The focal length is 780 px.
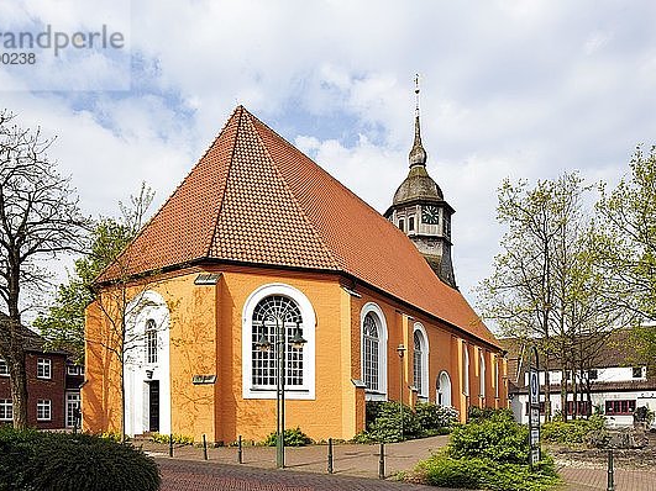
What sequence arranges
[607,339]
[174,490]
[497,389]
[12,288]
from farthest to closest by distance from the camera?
[497,389] → [607,339] → [12,288] → [174,490]

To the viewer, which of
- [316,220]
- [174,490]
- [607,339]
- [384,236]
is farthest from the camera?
[384,236]

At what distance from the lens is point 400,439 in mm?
29191

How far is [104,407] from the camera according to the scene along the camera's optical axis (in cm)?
3005

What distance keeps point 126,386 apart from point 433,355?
59.6ft

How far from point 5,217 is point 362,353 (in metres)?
14.2

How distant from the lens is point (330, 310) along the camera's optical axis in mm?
29162

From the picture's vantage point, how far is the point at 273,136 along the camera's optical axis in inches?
1420

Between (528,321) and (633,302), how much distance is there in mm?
9876

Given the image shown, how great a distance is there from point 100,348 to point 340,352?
962 cm

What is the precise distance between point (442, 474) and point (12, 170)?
18.7 metres

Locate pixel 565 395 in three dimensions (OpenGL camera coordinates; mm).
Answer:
(11161, -7065, -36692)

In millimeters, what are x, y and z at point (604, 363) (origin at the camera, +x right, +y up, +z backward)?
(25419, -10840, -71687)

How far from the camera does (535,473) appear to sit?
15674 millimetres

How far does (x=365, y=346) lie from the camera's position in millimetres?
31733

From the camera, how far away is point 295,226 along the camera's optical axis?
30.2 m

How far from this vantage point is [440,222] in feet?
187

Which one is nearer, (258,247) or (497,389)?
(258,247)

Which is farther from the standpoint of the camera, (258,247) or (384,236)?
(384,236)

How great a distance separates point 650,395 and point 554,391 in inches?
326

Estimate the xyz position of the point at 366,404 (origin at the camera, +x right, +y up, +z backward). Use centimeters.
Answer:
(149, -617, -3015)

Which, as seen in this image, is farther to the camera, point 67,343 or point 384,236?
point 384,236

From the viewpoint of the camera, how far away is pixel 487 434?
16214mm
